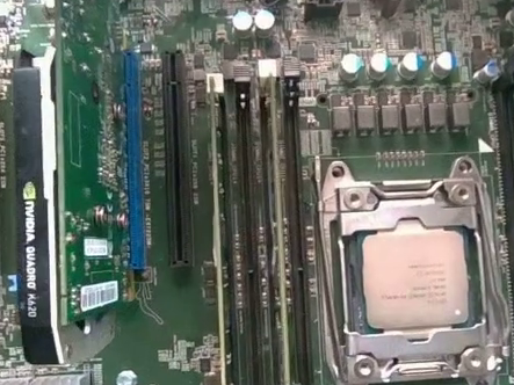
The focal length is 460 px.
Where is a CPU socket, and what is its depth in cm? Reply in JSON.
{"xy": [417, 311], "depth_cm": 18.9}
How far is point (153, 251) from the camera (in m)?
0.194
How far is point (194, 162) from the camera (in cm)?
19.6
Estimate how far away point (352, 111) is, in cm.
19.9
